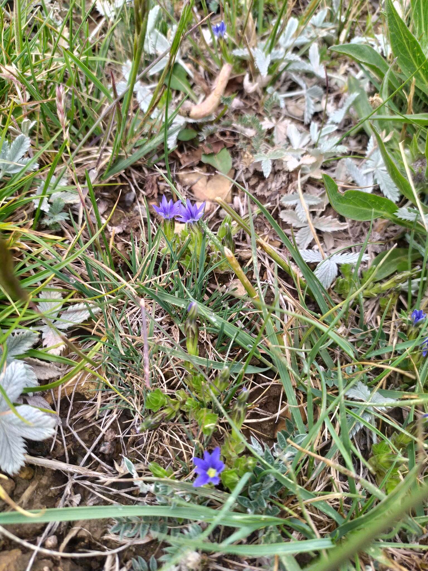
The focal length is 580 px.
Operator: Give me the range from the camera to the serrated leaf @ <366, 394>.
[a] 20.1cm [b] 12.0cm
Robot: a
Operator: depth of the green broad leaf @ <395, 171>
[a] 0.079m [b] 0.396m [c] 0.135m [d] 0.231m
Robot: d
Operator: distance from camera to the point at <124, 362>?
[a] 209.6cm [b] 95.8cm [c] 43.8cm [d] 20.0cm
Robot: d
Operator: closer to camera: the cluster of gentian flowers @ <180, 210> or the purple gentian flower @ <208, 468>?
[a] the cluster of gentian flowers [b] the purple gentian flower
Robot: b
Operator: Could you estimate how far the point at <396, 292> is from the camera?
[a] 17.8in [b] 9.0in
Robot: b
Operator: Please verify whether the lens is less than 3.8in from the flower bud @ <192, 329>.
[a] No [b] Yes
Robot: a
